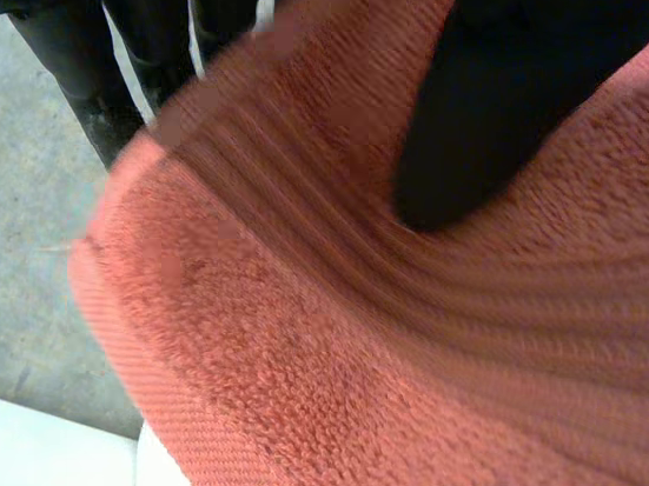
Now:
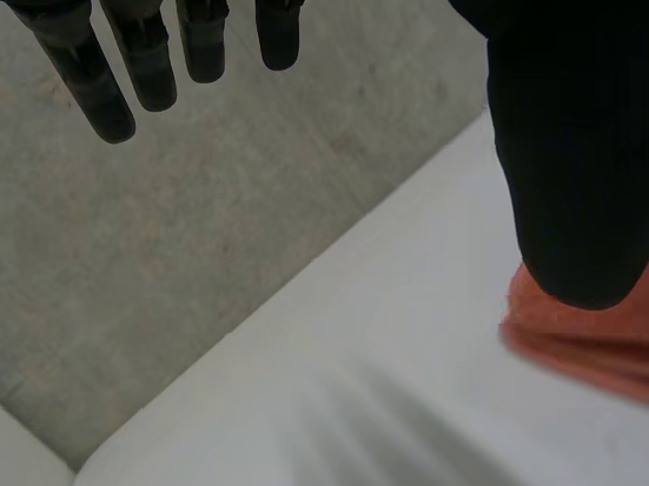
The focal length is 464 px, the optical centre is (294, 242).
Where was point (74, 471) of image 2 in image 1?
[135, 439]
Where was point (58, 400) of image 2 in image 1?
[78, 373]
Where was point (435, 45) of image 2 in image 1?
out of view
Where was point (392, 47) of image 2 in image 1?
out of view
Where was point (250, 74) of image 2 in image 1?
out of view
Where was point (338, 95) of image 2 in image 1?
out of view
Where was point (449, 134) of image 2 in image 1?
out of view
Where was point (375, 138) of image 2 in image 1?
out of view
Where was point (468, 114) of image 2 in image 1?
out of view
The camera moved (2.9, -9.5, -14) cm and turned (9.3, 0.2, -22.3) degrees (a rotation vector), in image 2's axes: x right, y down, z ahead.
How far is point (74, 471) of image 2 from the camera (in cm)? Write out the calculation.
In image 1: (135, 439)
Lens distortion: small
Corrected for the turn = (135, 439) rotated by (-9.3, -0.2, 22.3) degrees = (38, 449)
Parallax in x = 38 - 74 = -36 px
Pixels from centre = 38 - 294 = -256 px
Depth = (focal length * move right - pixels from centre * move ahead) / parallax = (464 * 2.9 - (-256) * (-14)) / (-36) = (1345.6 - 3584) / (-36) = -2238.4 / (-36) = 62.2 cm
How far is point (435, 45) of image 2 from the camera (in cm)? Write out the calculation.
In image 1: out of view, so can't triangulate
Estimated depth ≈ 72.3 cm
